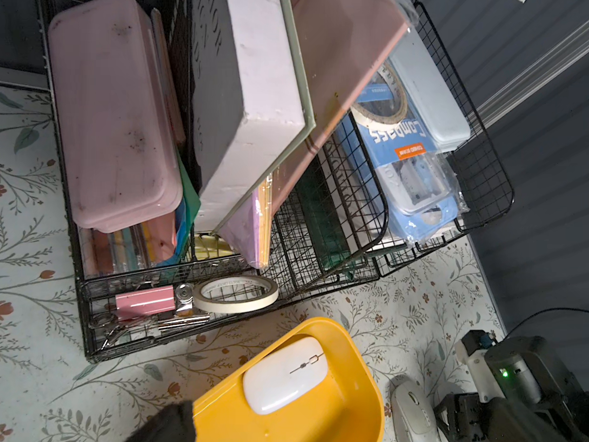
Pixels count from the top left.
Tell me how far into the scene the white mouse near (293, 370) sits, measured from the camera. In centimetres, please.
~38.0 centimetres
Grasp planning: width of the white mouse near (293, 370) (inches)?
~2.2 inches
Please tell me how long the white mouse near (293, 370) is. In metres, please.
~0.102 metres
